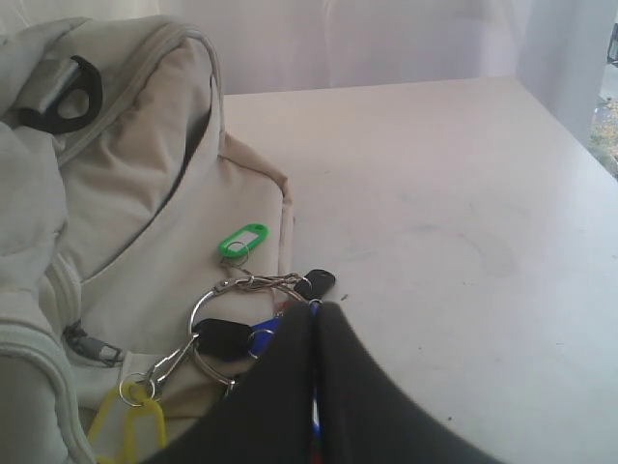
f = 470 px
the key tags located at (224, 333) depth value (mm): 290
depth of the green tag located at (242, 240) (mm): 369
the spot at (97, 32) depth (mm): 279
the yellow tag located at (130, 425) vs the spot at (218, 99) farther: spot at (218, 99)
